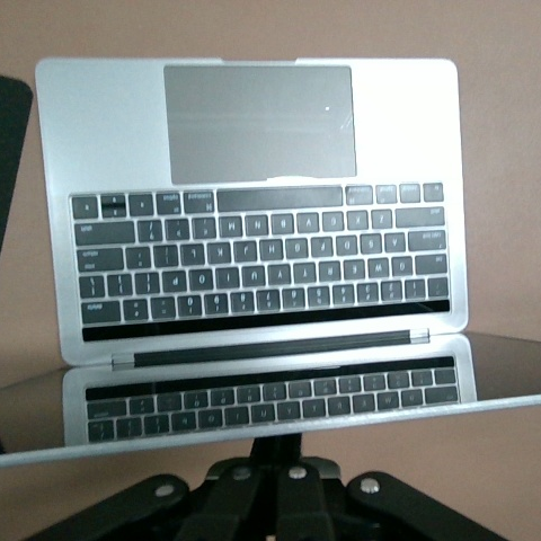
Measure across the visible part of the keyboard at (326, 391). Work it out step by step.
True size: about 18.4 cm
Opposite edges: (88, 415), (456, 379)
Apparent size = sqrt((456 - 88)^2 + (415 - 379)^2) = 370 px
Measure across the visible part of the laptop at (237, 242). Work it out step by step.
True size: about 30.0 cm
Opposite edges: (53, 253), (463, 230)
Apparent size = sqrt((463 - 53)^2 + (253 - 230)^2) = 411 px
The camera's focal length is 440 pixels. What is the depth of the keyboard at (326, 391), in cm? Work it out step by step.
Distance = focal length * true size / apparent size = 440 * 18.4 / 370 = 21.9 cm
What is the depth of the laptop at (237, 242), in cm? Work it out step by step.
Distance = focal length * true size / apparent size = 440 * 30.0 / 411 = 32.1 cm
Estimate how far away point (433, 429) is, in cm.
34.9
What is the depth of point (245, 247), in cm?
31.6
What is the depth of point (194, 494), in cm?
11.7
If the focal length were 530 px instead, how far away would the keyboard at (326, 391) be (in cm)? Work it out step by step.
Distance = focal length * true size / apparent size = 530 * 18.4 / 370 = 26.4 cm
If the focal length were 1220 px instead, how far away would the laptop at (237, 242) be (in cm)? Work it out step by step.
Distance = focal length * true size / apparent size = 1220 * 30.0 / 411 = 89.1 cm
